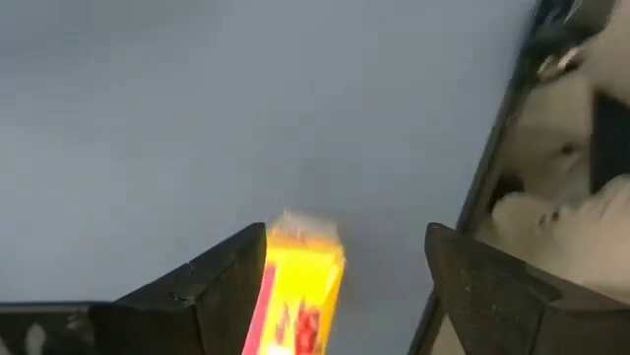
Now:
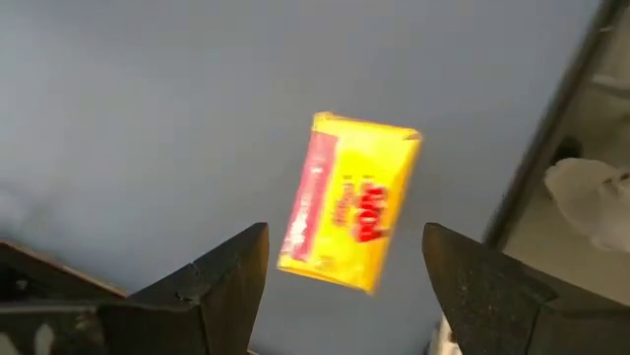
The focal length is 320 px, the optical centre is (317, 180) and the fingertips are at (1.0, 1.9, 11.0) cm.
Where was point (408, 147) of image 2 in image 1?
[334, 273]
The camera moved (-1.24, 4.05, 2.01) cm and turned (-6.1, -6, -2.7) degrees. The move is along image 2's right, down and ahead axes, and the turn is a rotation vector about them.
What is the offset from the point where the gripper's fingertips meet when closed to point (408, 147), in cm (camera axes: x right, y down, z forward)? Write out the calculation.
Match in image 1: (334, 273)
Lens distortion: small
With the camera's turn undone = (334, 273) rotated by (6.1, 6, 2.7) degrees = (364, 239)
Shift in y = 239 − 147 = 92 px
Pixels from centre = 239 − 180 = 59 px
Depth = (focal length × move down − pixels from centre × move ahead) / shift = (320 × 4.05 − 59 × 2.01) / 92 = (1296 − 118.59) / 92 = 1177.41 / 92 = 12.8 cm
Right of the camera = (x − centre x) × depth / focal length = (408 − 317) × 12.8 / 320 = 3.6 cm
Down from the camera = (y − centre y) × depth / focal length = (147 − 180) × 12.8 / 320 = -1.3 cm
From the fingertips = (right, down, depth) − fingertips = (3.6, -1.3, 12.8) − (1.0, 1.9, 11.0) = (2.6, -3.2, 1.8) cm
Between the fingers? no
